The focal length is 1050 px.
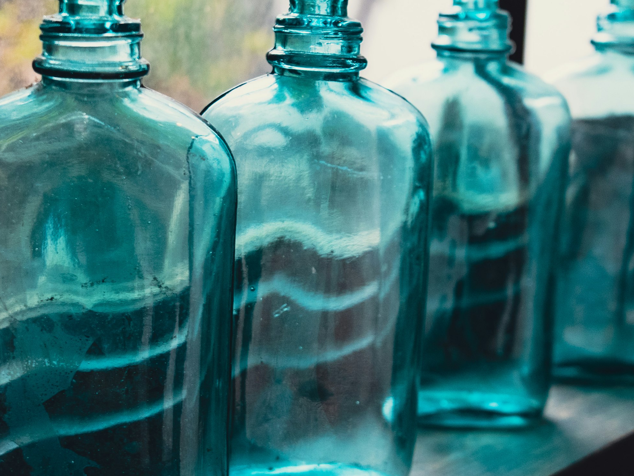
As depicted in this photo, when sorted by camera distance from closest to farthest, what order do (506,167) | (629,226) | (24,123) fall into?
(24,123), (506,167), (629,226)

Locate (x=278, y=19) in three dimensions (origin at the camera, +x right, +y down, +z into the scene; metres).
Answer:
(-0.02, -0.11, 0.51)

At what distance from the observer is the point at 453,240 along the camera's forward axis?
644mm

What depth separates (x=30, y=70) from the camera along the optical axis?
0.61 metres

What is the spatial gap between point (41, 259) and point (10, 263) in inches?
0.5

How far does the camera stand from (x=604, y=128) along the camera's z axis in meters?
0.74

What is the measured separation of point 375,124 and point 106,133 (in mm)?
139

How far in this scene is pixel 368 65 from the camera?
702 millimetres

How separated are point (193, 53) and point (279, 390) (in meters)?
0.28

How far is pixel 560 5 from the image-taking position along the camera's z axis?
3.39 ft

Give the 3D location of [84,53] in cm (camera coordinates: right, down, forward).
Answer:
(-10, -8, 43)

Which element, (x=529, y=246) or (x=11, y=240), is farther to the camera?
(x=529, y=246)

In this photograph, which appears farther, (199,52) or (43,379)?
(199,52)

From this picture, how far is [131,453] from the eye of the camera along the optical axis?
0.45 meters

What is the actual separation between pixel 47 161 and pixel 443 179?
0.28 meters

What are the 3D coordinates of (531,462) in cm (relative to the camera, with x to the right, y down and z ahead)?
(13, 14, 64)

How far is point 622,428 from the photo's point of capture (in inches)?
27.6

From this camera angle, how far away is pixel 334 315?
518 mm

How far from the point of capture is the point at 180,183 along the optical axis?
1.42ft

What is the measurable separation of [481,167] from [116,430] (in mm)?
289

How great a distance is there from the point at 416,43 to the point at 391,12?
4 cm

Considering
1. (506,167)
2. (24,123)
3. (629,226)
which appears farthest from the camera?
(629,226)

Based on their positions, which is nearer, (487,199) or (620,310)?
(487,199)
